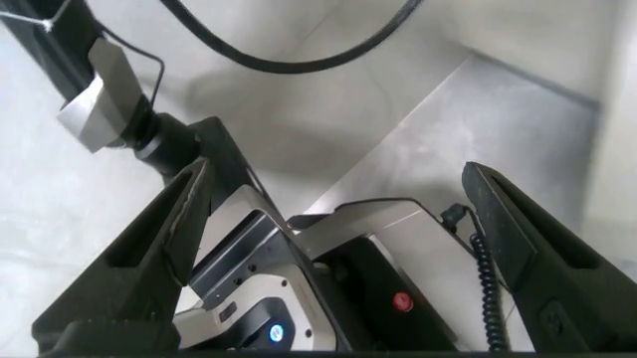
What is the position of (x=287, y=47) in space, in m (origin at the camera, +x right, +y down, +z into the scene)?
(-0.060, -0.258, 0.641)

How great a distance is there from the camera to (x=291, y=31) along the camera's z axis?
2.042 feet

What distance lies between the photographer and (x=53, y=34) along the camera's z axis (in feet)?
1.20

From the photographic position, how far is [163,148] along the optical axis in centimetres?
55.6

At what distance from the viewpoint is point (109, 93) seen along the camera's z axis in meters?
0.45

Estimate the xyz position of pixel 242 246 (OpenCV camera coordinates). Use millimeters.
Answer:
(-117, 107, 504)

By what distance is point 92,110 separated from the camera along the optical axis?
0.45 m

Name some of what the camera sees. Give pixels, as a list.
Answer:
- pale tiled floor (478, 119)

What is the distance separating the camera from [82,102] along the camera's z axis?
1.440ft

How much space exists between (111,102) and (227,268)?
0.970ft

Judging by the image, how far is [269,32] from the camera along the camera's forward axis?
60.6 cm

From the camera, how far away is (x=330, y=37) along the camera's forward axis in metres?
0.66
